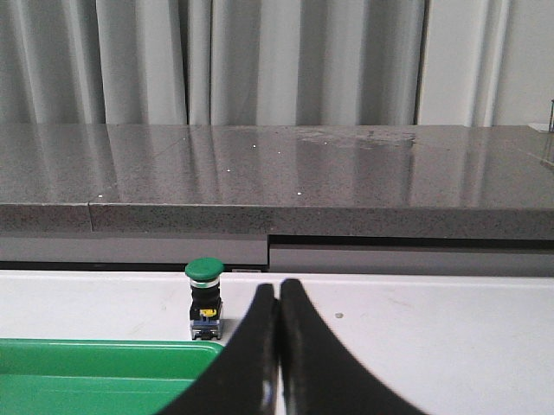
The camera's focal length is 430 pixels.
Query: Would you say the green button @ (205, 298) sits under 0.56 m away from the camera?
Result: Yep
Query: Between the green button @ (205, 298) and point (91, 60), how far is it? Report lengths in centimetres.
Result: 90.3 cm
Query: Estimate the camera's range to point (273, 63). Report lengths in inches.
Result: About 43.4 in.
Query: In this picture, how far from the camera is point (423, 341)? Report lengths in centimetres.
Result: 43.7 cm.
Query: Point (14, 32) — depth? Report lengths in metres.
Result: The camera is 1.083 m from point (14, 32).
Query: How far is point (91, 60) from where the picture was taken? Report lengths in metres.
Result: Roughly 1.097 m from the viewpoint.
